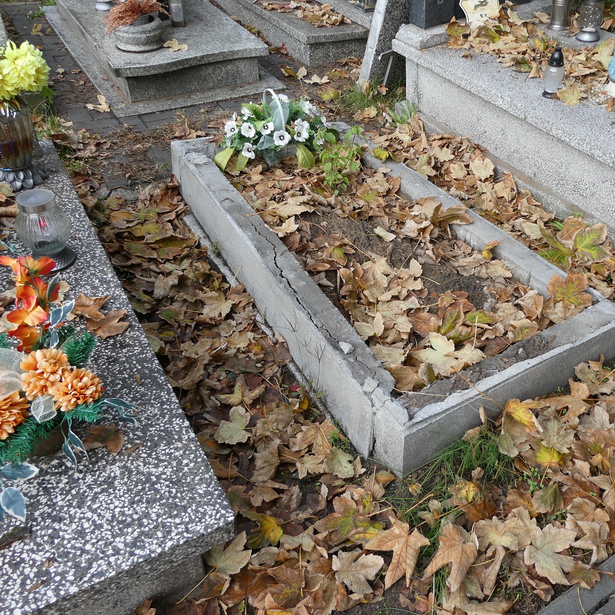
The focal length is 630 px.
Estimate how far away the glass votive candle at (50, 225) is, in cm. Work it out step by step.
Edges: (33, 188), (53, 271)
True size ≈ 22.1 cm
Apparent size = √((53 - 33)² + (271 - 188)²) = 85 px
Distance = focal length · true size / apparent size = 630 · 22.1 / 85 = 163.8 cm
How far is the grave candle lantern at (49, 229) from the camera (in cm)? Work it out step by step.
Edges: (33, 188), (53, 271)
True size ≈ 22.1 cm
Apparent size = √((53 - 33)² + (271 - 188)²) = 85 px
Distance = focal length · true size / apparent size = 630 · 22.1 / 85 = 163.8 cm
